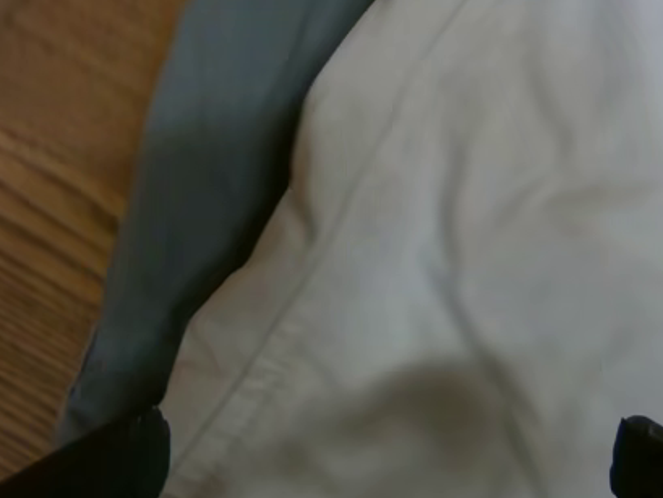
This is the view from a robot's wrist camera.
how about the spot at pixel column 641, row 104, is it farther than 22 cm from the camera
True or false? false
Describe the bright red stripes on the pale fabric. The pale fabric has no red stripes; it looks plain, with creases and a seam.
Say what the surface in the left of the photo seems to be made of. Wood, or something wood-grained
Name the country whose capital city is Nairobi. Nairobi is the capital of Kenya.
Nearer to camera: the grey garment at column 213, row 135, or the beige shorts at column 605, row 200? the beige shorts
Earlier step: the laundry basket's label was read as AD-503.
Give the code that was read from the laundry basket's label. AD-503
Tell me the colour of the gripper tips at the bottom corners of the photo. The gripper tips are black.
